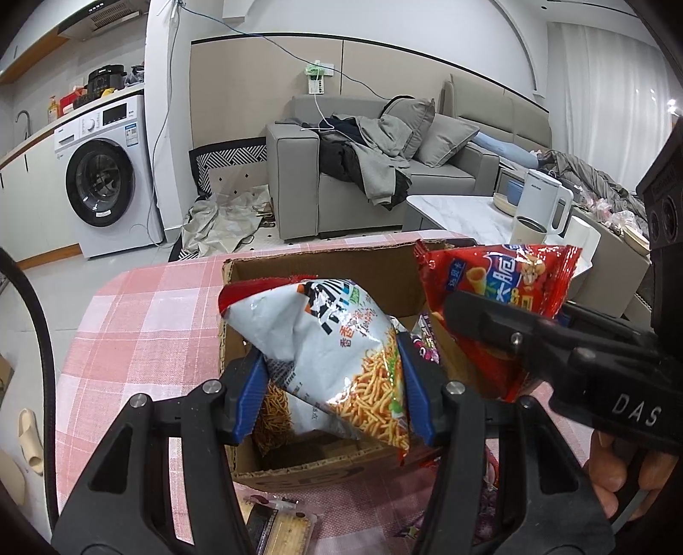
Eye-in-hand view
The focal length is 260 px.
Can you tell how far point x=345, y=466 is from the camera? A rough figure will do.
11 cm

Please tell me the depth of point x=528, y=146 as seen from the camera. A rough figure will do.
267 cm

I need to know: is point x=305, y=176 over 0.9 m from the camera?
yes

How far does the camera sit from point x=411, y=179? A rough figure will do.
166 cm

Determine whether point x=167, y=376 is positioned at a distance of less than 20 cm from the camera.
no

